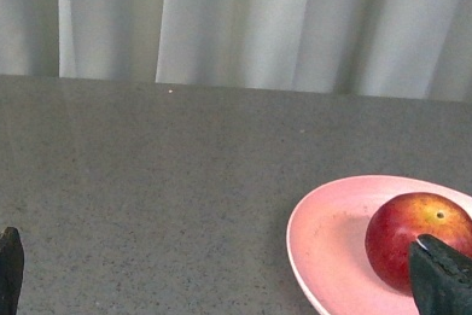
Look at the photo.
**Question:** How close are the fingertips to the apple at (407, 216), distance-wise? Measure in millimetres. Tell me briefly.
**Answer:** Approximately 318 mm.

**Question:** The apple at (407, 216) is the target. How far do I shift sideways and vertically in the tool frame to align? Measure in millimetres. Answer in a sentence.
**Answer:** It's 175 mm to the right and 158 mm down in the gripper's frame.

